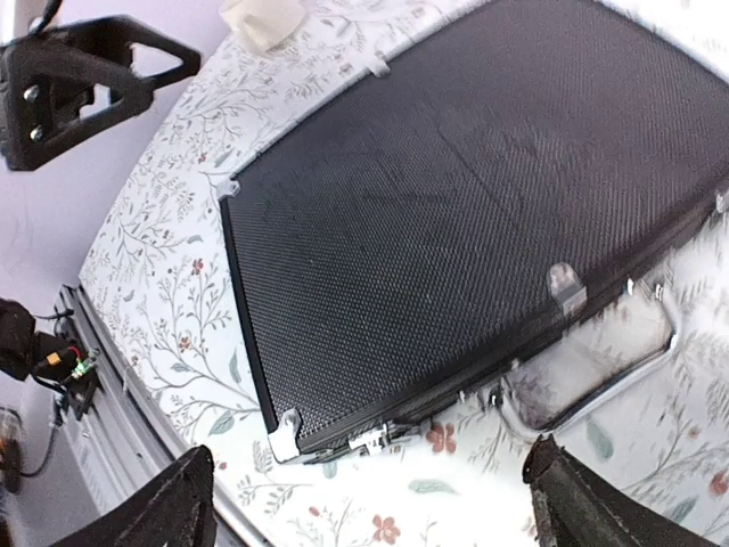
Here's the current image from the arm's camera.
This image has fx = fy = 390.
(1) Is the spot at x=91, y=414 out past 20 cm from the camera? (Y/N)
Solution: Y
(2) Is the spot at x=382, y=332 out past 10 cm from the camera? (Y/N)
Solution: Y
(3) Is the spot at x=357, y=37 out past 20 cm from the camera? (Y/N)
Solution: Y
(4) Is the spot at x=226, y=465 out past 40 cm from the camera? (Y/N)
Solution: N
